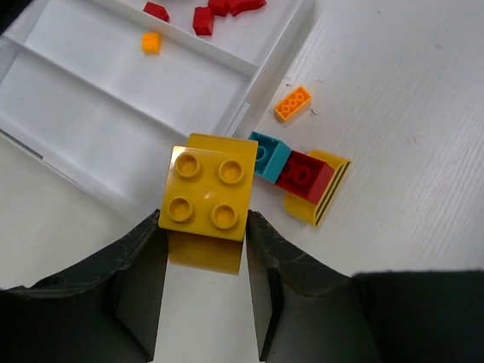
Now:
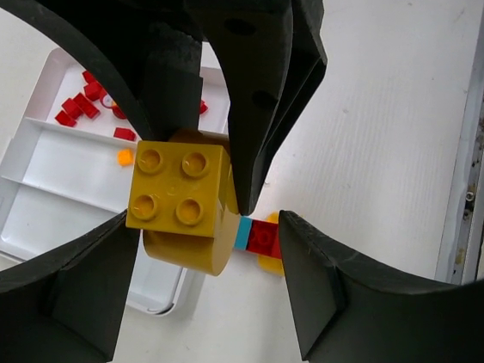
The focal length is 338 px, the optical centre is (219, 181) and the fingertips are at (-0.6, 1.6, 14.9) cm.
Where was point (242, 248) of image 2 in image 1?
[271, 180]
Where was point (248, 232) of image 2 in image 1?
[283, 164]
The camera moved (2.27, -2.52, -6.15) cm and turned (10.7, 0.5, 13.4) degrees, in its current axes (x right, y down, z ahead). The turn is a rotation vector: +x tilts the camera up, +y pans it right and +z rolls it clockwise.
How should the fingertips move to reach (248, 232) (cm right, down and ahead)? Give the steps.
In image 1: (283, 164)
Lens distortion: small
Corrected for the turn = (283, 164) rotated by (-10.7, -0.5, -13.4) degrees = (282, 213)
Shift in x = 282 − 248 = 34 px
Pixels from centre = 282 − 219 = 63 px
Depth = (focal length × move right − pixels from centre × move ahead) ÷ shift = (338 × 2.27 − 63 × (-6.15)) ÷ 34 = (767.26 − (-387.45)) ÷ 34 = 1154.71 ÷ 34 = 34.0 cm
Right of the camera = (x − centre x) × depth ÷ focal length = (248 − 219) × 34.0 ÷ 338 = 2.9 cm
Down from the camera = (y − centre y) × depth ÷ focal length = (232 − 181) × 34.0 ÷ 338 = 5.1 cm
From the fingertips = (right, down, depth) − fingertips = (2.9, 5.1, 34.0) − (-0.6, 1.6, 14.9) = (3.5, 3.5, 19.1) cm
If I closed now, would that point be between the fingertips? no
